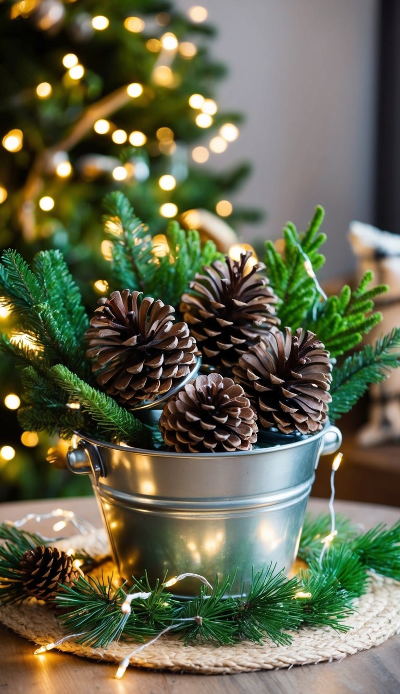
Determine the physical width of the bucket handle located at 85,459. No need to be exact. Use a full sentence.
The physical width of the bucket handle located at 85,459 comes out to 31mm.
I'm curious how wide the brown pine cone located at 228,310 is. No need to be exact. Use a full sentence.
Width-wise, the brown pine cone located at 228,310 comes in at 96mm.
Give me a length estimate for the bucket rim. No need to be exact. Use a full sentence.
The object referred to as the bucket rim is roughly 220mm long.
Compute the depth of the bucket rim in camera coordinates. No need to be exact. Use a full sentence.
The distance between the camera and the bucket rim comes out to 887mm.
